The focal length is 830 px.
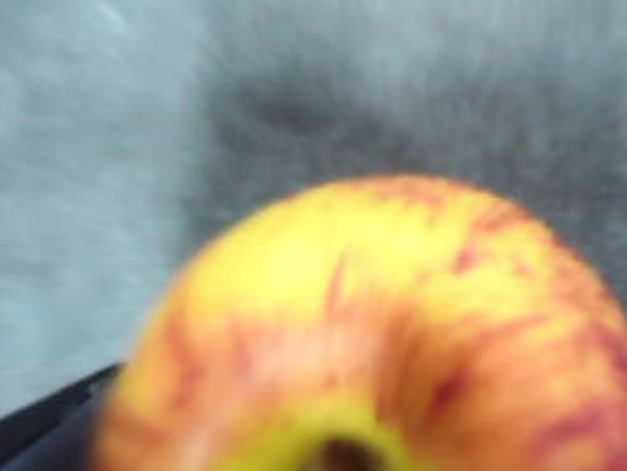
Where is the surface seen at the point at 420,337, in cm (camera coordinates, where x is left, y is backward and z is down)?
(-1.1, -8.7, 1.1)

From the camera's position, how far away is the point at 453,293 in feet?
0.287

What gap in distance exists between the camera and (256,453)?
90mm

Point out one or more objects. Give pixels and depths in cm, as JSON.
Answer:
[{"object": "apple", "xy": [381, 424], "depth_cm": 8.8}]

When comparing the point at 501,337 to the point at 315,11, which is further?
the point at 315,11

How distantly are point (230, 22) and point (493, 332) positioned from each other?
0.101 metres

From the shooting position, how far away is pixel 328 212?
0.321 feet

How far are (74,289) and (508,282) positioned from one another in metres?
0.106

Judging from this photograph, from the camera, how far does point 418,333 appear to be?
0.285 ft

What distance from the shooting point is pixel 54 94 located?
174mm

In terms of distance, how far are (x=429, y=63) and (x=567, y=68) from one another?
0.026 m

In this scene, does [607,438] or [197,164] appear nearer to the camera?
[607,438]

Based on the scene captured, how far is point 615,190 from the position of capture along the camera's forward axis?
0.147m

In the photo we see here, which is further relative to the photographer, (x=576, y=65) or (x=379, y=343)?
(x=576, y=65)

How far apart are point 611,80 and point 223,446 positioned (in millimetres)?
100

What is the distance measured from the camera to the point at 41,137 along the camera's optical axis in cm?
17.4

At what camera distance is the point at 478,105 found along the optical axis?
153 millimetres

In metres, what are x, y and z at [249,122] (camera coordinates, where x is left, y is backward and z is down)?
(0.012, -0.164, -0.022)
